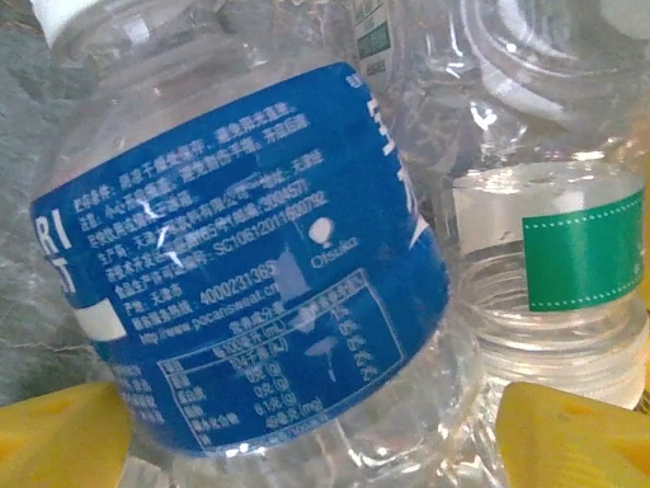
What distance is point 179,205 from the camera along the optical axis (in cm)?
6.4

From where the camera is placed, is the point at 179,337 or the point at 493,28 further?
the point at 493,28

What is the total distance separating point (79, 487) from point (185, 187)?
0.050 m

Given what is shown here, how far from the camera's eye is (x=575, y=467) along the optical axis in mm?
71

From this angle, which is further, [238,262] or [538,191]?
[538,191]

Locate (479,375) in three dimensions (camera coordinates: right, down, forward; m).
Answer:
(0.035, 0.030, 0.116)

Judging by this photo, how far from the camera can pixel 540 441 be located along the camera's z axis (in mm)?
81

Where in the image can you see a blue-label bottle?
(246, 262)

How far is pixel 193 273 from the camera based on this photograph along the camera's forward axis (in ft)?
0.214

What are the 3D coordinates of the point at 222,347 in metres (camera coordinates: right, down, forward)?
(-0.014, 0.014, 0.068)

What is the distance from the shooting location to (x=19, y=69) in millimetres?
114

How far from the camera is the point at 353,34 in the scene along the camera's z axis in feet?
0.393

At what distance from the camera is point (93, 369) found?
0.430ft

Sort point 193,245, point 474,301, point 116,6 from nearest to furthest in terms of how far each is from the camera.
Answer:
point 193,245 → point 116,6 → point 474,301

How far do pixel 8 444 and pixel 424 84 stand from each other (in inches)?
4.33

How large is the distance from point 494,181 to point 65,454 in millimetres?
92

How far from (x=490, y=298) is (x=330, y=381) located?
0.051 metres

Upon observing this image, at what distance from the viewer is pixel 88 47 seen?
3.66 inches
